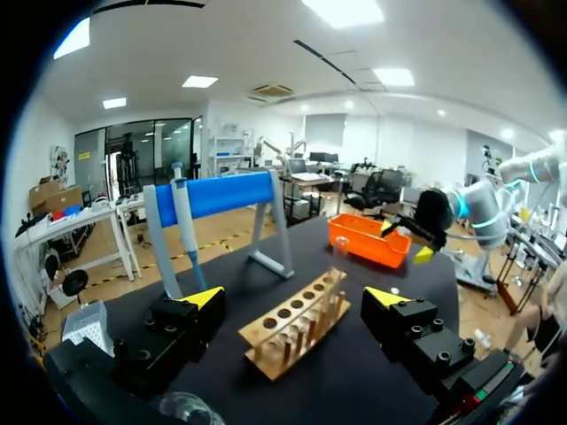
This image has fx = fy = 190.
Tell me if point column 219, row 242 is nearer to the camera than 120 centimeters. Nope
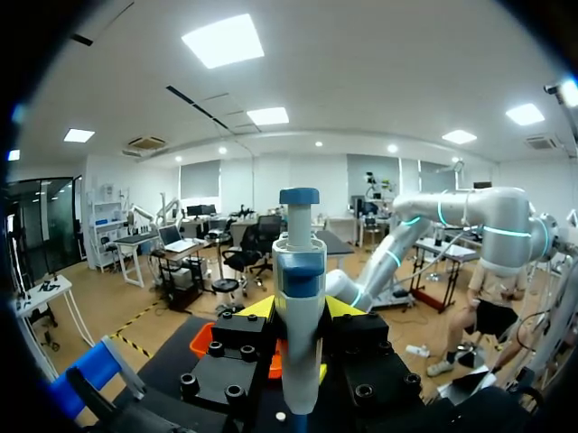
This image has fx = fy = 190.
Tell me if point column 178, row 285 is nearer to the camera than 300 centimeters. Yep
